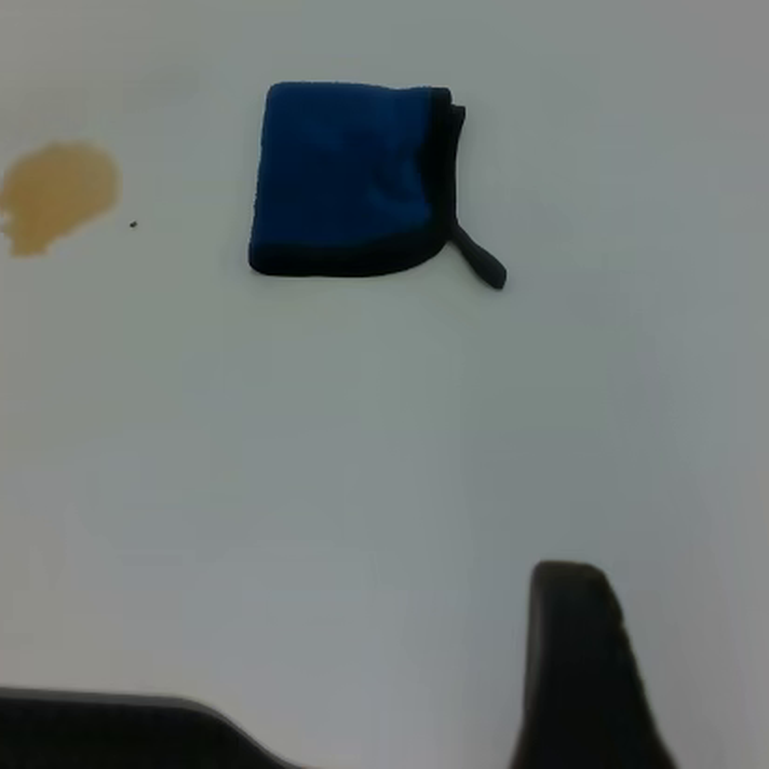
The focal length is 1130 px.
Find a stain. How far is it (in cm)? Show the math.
Position in the image: (60, 187)
Edge pixels: (0, 227), (107, 155)
Size in pixels = √((107 - 0)² + (227 - 155)²) = 129 px
Physical size ≈ 6.9 cm
Distance = focal length × physical size / size in pixels = 1130 × 6.9 / 129 = 60.4 cm
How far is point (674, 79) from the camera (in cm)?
63.2
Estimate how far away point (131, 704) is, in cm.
46.7
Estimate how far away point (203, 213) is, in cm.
59.8
